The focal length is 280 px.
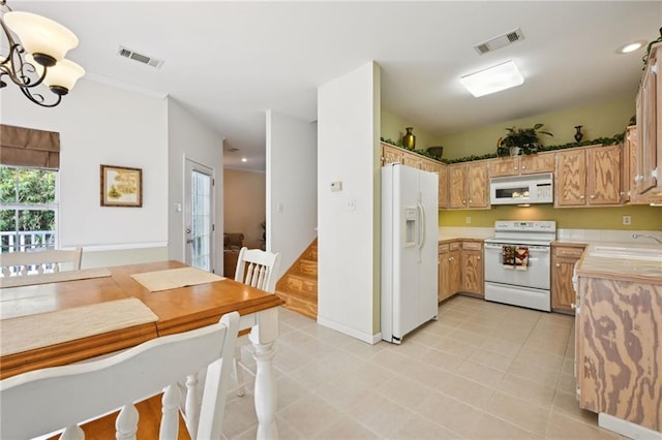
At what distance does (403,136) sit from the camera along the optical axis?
4.04 m

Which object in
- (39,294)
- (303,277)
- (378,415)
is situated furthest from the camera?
(303,277)

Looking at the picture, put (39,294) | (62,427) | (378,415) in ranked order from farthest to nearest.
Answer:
(378,415)
(39,294)
(62,427)

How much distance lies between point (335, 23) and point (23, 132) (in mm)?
2972

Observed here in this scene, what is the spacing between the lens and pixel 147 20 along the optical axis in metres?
2.15

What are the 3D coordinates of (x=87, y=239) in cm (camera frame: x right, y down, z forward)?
(-254, 20, 293)

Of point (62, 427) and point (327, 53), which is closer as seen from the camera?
point (62, 427)

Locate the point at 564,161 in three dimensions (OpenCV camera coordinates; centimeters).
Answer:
(308, -77, 371)

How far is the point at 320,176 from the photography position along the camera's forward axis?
331 centimetres

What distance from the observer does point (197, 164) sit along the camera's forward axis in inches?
174

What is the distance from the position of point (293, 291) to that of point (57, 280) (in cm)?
278

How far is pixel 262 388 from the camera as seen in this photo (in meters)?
1.18

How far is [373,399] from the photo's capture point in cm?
192

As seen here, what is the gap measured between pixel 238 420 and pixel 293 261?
8.92ft

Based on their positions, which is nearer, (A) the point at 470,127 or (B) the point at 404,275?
(B) the point at 404,275

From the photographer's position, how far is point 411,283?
293 centimetres

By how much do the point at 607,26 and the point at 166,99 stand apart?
174 inches

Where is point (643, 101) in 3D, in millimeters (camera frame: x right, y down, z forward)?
(2033, -769, 1829)

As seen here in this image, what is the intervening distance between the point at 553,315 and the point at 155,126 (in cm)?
541

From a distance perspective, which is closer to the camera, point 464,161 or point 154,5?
point 154,5

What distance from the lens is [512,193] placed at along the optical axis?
4.09 m

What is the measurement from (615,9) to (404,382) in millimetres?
3150

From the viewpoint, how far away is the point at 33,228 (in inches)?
106
